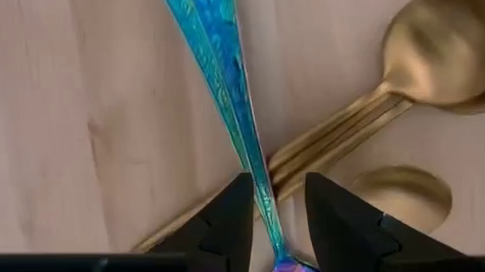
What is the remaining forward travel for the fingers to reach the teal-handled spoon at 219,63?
About 2.5 centimetres along the axis.
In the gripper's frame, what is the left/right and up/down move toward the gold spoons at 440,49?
The alignment correction needed for the gold spoons at 440,49 in the gripper's own frame is 5.5 centimetres right and 4.1 centimetres up.
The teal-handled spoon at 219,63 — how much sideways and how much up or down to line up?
Move 2.3 centimetres left and 3.5 centimetres up to align with the teal-handled spoon at 219,63.
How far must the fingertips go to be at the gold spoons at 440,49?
Around 7.2 centimetres to the gold spoons at 440,49.
